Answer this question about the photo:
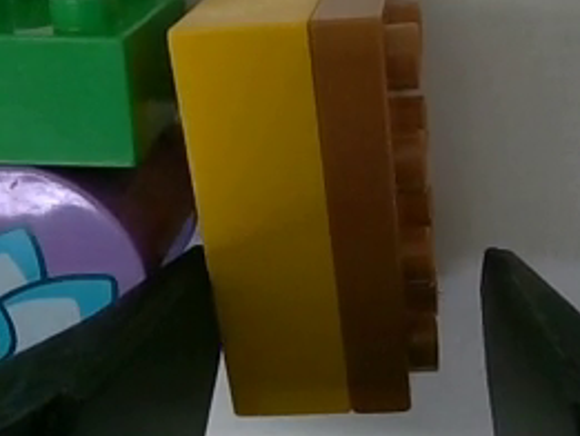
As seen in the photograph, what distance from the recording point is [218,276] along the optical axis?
129 mm

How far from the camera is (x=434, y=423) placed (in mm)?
177

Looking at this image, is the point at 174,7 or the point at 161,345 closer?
the point at 161,345

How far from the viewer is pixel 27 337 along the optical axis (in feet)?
0.46

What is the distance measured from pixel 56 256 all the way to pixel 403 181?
5.3cm

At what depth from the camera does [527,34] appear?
0.14m

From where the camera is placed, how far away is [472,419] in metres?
0.17

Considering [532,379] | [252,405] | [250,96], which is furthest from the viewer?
[252,405]

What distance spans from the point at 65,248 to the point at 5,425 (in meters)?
0.06

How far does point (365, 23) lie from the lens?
111 millimetres

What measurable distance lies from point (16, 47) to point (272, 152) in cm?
3.7

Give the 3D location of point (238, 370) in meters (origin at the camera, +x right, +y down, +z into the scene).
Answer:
(-0.007, 0.023, 0.136)

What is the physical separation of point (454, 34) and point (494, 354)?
0.172ft

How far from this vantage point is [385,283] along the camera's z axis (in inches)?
4.94

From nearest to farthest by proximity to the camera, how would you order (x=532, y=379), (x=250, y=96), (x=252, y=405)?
(x=532, y=379)
(x=250, y=96)
(x=252, y=405)

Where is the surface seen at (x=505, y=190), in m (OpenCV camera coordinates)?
(0.038, -0.005, 0.153)

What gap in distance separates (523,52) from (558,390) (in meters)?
0.07

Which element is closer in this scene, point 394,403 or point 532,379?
point 532,379

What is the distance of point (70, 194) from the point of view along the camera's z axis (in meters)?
0.13

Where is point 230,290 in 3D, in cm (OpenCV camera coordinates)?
(-0.8, 1.0, 13.0)

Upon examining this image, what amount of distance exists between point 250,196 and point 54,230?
0.03m

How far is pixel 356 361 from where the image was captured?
0.13 m

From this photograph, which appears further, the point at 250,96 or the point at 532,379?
the point at 250,96
